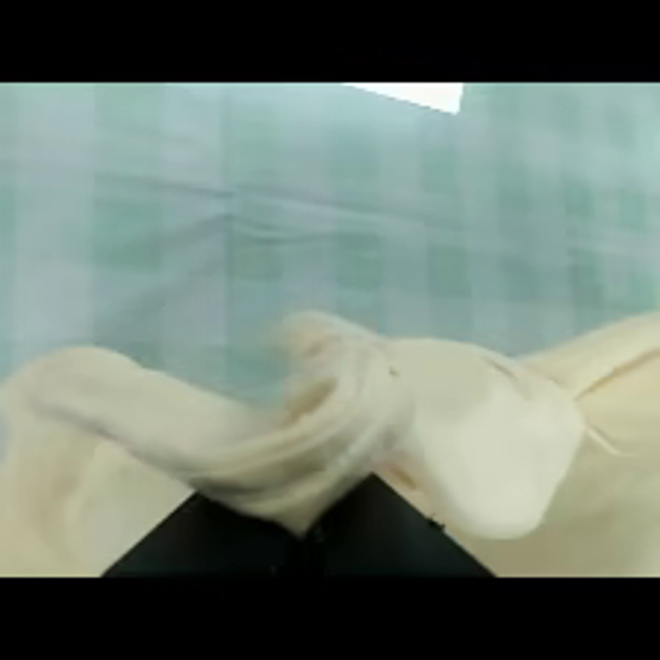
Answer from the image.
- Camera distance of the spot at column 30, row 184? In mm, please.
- About 365 mm.
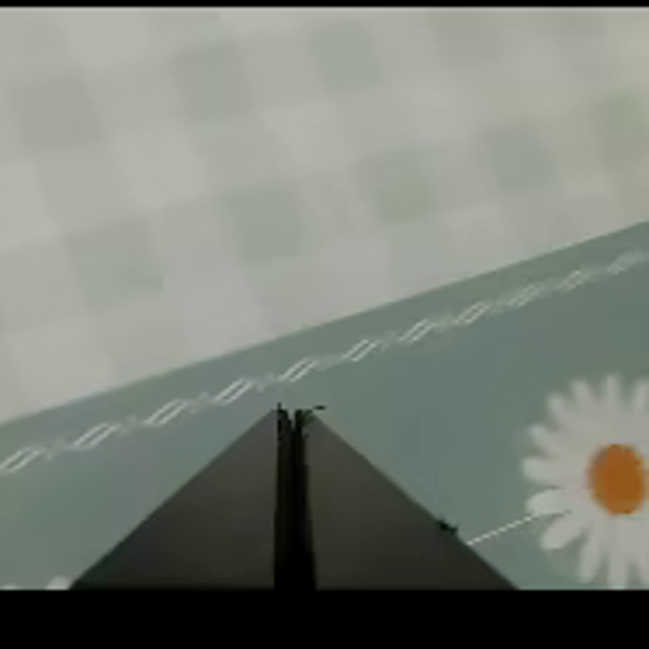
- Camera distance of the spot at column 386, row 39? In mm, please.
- About 444 mm.
